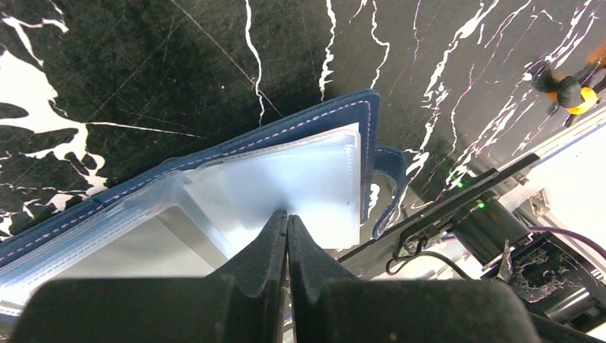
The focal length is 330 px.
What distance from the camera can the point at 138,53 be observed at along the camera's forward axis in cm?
8.0

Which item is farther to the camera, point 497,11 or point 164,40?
point 497,11

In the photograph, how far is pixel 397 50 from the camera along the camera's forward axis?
13.1 cm

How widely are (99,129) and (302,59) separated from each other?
6.5cm

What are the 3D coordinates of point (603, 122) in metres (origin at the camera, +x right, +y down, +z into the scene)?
(0.409, -0.066, 0.460)

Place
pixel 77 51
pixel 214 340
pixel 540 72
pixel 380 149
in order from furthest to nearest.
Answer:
pixel 540 72 → pixel 380 149 → pixel 77 51 → pixel 214 340

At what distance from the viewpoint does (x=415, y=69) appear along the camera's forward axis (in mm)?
146

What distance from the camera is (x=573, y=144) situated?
466 mm

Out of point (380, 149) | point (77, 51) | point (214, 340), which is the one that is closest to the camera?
point (214, 340)

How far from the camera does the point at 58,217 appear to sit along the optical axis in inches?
3.95

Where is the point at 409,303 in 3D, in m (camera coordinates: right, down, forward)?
(0.010, 0.013, 0.032)

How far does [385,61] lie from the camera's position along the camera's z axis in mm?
132

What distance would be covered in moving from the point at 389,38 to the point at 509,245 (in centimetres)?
30.4

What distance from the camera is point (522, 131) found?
29.9 centimetres

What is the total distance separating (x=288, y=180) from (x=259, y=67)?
0.05 metres

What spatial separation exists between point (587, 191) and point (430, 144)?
539 mm

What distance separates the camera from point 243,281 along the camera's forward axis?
7.3cm

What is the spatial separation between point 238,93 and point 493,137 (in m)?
0.24

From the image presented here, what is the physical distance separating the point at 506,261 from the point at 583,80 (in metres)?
0.17

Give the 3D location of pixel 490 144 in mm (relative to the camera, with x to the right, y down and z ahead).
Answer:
(158, -22, 282)

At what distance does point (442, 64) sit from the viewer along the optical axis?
0.505ft
